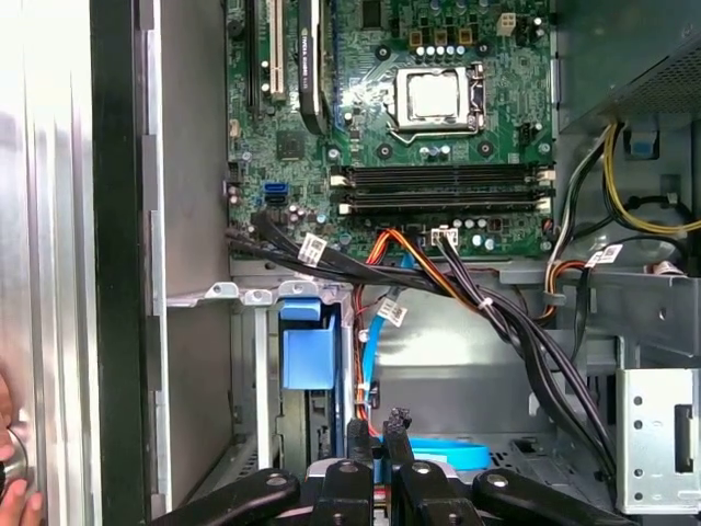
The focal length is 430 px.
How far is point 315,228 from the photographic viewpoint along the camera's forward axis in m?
0.329

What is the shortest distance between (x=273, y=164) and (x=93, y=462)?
290 mm

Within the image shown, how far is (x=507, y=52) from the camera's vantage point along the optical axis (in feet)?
1.057

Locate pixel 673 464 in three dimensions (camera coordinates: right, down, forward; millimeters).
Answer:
(134, 82, 178)

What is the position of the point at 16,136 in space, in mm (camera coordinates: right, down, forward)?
(-279, -110, 358)

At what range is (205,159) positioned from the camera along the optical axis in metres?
0.286

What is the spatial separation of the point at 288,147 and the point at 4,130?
24.5 cm

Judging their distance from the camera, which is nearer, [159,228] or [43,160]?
[159,228]

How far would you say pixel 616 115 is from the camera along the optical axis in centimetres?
29.2

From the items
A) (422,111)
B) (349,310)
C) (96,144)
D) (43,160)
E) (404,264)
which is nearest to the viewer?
(96,144)

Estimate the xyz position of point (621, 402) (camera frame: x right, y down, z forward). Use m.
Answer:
(0.114, 0.057, 0.180)

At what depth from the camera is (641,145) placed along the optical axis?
0.328 metres

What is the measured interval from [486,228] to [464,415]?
149 millimetres

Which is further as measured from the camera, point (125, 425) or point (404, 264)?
point (404, 264)

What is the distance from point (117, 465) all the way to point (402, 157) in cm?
26.0

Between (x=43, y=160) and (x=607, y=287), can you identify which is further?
(x=43, y=160)

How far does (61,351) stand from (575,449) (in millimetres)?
408

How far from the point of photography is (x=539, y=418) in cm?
34.1

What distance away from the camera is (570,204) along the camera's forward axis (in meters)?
0.320

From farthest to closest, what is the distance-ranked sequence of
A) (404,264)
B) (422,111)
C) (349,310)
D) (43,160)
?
(43,160)
(422,111)
(404,264)
(349,310)

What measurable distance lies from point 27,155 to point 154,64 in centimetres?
25.8

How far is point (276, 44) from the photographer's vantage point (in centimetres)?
31.8

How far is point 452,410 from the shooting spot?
344 millimetres
